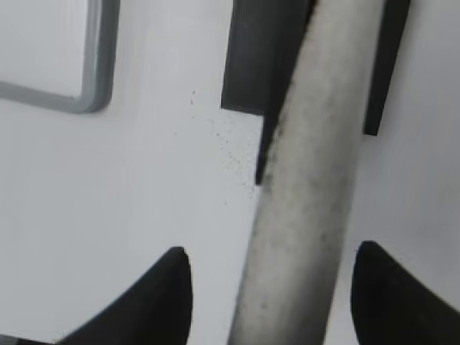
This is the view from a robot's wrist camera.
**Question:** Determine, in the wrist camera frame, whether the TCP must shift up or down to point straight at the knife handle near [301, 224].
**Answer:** up

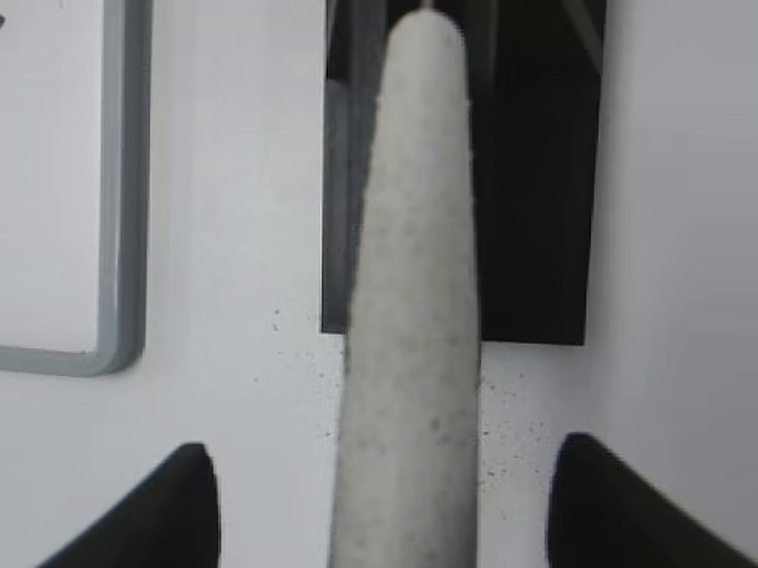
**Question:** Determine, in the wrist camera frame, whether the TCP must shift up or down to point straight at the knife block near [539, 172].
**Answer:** up

